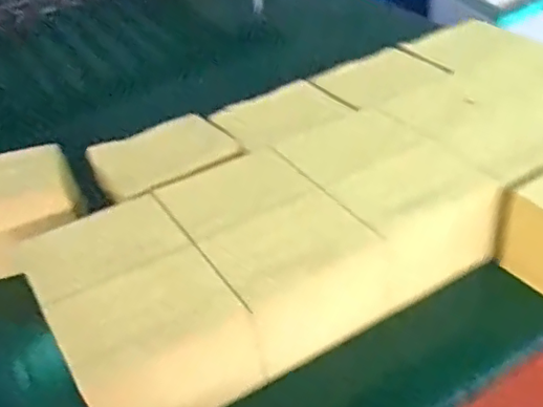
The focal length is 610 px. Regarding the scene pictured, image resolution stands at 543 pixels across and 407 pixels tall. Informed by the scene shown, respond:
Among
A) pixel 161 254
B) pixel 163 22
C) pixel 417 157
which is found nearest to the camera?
pixel 161 254

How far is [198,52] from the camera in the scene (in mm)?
2133

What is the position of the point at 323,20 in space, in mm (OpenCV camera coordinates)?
(173, -602, 2075)

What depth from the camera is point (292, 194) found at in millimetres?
700

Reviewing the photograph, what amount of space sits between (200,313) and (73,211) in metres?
0.299

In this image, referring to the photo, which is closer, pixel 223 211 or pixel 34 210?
pixel 223 211

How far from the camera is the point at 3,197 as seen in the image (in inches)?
29.26

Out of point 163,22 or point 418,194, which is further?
point 163,22

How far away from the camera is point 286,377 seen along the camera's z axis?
2.041 feet

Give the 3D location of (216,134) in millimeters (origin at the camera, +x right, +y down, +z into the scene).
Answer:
(-72, -88, 807)

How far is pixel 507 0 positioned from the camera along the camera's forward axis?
5.861ft

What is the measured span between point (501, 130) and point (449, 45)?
0.260m

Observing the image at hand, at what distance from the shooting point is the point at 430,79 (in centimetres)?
87.5

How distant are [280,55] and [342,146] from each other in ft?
4.890

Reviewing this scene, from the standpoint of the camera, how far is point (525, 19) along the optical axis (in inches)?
71.10

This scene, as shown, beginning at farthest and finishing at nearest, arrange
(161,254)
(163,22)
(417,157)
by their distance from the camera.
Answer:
(163,22)
(417,157)
(161,254)

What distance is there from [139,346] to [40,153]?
13.12 inches

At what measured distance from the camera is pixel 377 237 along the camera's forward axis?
62.6cm

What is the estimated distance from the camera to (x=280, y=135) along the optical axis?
0.792 m

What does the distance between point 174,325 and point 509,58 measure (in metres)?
0.619

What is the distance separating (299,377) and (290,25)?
5.449ft

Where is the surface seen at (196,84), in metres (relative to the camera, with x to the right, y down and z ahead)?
(-0.268, -0.421, 2.222)

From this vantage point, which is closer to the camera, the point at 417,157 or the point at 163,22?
the point at 417,157
